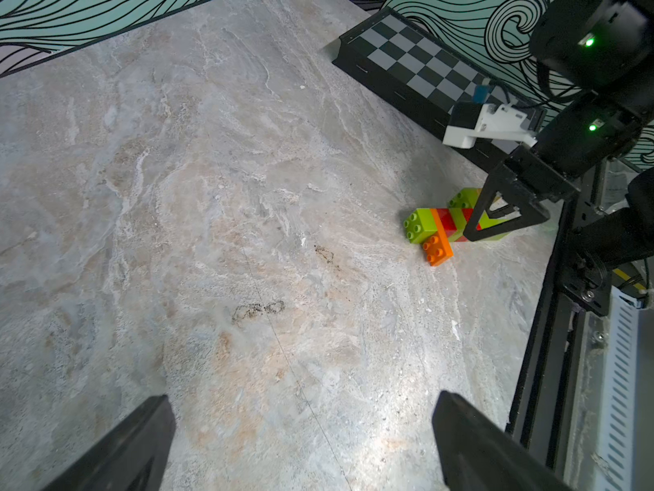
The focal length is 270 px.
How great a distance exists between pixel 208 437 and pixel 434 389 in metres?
0.226

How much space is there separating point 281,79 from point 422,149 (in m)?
0.254

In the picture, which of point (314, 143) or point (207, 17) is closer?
point (314, 143)

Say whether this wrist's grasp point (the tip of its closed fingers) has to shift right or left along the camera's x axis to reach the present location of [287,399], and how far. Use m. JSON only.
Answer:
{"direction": "left", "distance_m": 0.029}

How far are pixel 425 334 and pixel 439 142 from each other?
12.26 inches

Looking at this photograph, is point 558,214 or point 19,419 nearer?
point 19,419

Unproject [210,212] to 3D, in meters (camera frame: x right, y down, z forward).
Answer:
(-0.139, -0.037, 0.315)

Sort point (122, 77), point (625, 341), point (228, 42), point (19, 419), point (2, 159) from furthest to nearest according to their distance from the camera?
point (228, 42) → point (625, 341) → point (122, 77) → point (2, 159) → point (19, 419)

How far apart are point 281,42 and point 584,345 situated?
62.5cm

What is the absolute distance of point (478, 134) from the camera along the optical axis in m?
0.343

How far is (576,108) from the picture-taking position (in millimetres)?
284

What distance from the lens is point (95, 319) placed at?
237 mm

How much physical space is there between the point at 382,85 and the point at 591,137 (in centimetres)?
30.2

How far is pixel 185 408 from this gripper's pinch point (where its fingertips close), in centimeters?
19.7

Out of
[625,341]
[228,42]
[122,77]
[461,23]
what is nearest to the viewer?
[122,77]

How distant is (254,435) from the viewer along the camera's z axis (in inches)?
9.30

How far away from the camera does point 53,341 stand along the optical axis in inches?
8.69

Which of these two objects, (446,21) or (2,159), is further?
(446,21)

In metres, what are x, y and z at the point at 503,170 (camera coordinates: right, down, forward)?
(0.178, -0.071, 0.300)

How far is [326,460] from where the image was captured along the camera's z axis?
0.245m

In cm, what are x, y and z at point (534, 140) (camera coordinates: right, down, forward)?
(21.8, -10.4, 31.6)

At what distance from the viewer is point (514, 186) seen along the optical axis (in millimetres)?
297

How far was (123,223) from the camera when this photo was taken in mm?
281

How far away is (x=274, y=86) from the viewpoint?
441 mm

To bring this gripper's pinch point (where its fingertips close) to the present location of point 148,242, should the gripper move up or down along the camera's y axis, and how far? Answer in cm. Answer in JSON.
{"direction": "up", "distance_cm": 5.5}

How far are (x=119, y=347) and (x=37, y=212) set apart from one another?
0.166 metres

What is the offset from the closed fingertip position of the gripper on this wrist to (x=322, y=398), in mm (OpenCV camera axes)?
(4, 87, 171)
